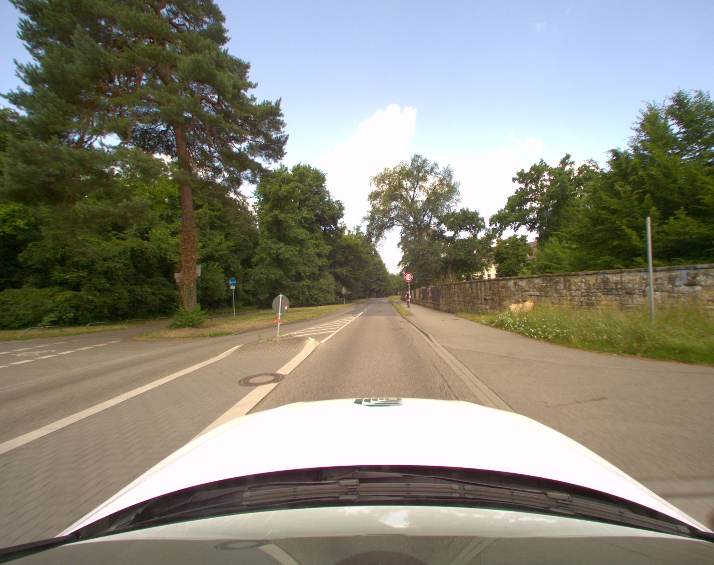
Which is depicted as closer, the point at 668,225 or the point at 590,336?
the point at 590,336

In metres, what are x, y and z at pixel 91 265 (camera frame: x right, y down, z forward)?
(-16.38, -1.05, 19.24)

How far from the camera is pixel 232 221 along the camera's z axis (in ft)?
46.0

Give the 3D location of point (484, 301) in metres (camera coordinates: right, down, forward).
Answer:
(6.90, 1.00, 15.17)

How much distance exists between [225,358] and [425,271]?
41070mm

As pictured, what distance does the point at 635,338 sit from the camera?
5.80m

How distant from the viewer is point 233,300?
128 ft

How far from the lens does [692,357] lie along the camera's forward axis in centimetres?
487

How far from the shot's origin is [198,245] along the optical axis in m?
16.3

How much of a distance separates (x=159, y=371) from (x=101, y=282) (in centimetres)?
1744

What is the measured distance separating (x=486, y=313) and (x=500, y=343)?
7.54m

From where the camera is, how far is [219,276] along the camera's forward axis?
31.0m

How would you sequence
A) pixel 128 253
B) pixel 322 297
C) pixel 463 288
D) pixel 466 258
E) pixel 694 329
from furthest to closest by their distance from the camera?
pixel 466 258 → pixel 322 297 → pixel 128 253 → pixel 463 288 → pixel 694 329

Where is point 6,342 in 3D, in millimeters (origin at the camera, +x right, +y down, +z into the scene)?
(-14212, 2426, 12777)

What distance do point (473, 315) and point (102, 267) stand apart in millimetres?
22724

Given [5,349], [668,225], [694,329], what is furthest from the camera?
[5,349]

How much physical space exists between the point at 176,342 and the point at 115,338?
3.90 metres

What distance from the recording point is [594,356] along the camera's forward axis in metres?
5.55

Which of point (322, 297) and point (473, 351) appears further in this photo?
point (322, 297)

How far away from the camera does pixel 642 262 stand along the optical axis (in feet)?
33.3

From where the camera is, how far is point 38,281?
19286 millimetres

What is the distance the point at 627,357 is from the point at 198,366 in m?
8.82

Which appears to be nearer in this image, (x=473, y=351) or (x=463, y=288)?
(x=473, y=351)
